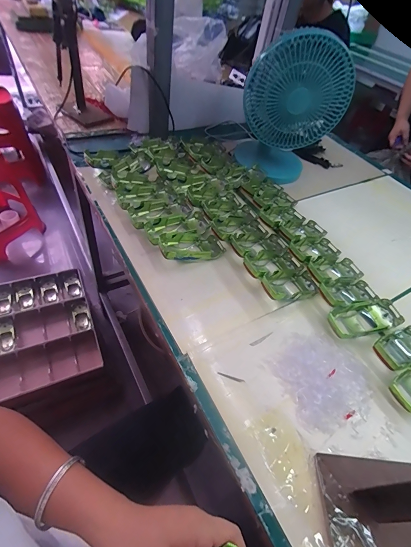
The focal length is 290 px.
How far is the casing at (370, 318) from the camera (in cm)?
50.7
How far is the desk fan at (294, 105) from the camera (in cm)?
70.6
